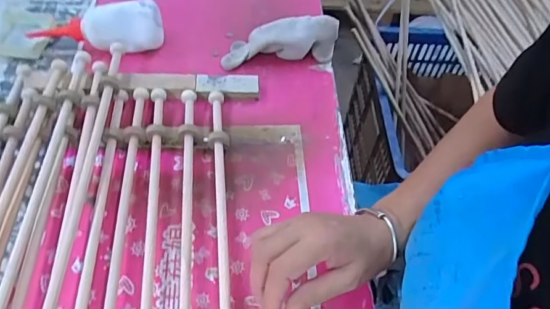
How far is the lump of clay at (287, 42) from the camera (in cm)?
60.6
